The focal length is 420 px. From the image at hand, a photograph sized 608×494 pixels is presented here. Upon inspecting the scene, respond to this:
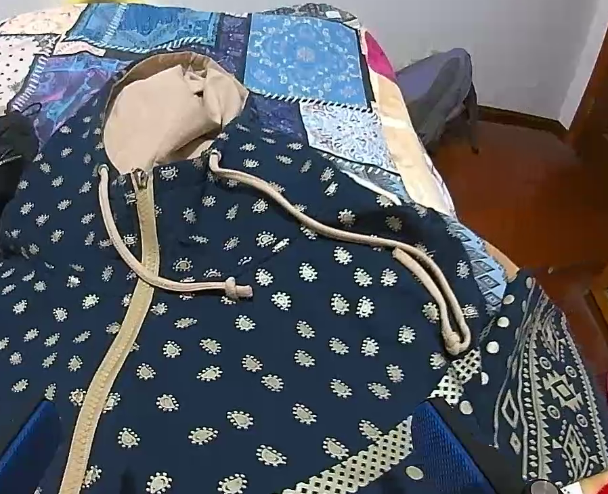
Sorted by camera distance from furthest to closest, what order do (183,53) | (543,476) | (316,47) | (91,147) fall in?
(316,47) → (183,53) → (91,147) → (543,476)

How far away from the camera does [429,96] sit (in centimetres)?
132.1

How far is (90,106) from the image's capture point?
355mm

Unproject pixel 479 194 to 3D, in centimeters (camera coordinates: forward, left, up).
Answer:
(138.4, -62.6, 19.2)

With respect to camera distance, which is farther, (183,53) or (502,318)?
(183,53)

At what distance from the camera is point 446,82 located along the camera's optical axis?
1297mm

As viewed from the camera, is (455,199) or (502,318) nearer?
(502,318)

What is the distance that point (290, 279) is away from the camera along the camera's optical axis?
0.816ft

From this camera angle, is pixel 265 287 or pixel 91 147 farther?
pixel 91 147

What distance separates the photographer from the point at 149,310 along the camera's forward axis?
237mm

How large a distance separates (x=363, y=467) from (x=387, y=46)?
1621mm

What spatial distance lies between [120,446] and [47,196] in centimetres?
23.2

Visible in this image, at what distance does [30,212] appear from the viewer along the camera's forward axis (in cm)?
28.4

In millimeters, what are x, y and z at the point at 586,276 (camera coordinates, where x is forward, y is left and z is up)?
(1191, -978, -72)

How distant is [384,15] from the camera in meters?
1.383

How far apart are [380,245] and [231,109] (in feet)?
0.647

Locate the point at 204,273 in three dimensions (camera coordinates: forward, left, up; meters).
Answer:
(0.253, 0.062, -0.016)

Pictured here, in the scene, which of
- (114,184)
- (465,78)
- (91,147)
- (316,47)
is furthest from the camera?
(465,78)

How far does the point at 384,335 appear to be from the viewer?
0.760 feet

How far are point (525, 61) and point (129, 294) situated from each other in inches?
78.70

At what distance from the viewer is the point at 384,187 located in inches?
18.93

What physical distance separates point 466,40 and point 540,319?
5.278 ft

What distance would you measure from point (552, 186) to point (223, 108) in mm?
1631
